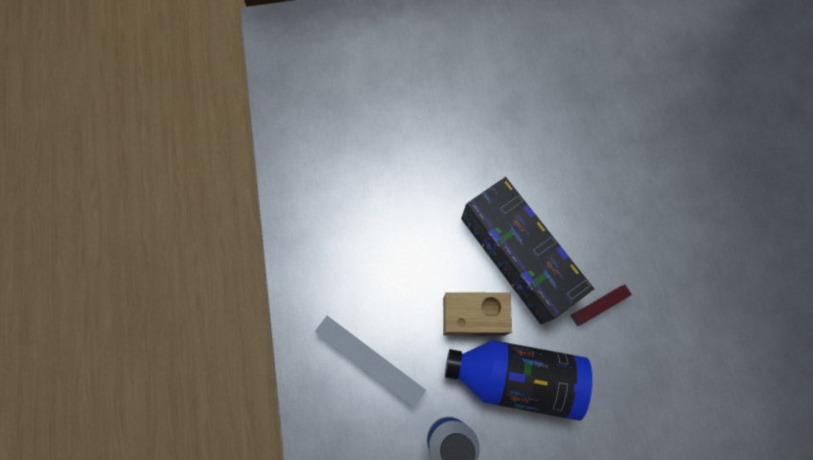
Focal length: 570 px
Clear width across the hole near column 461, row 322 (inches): 0.3 in
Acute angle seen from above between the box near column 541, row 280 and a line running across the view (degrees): 55°
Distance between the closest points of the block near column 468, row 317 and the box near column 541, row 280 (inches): 0.6 in
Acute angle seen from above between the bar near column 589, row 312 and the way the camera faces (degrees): 60°
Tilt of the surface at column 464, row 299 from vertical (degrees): 90°
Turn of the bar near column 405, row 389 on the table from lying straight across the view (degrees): 36°
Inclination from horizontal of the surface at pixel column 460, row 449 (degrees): 0°
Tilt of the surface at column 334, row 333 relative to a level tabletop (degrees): 0°
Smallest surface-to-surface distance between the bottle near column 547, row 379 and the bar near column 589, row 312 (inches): 1.4 in
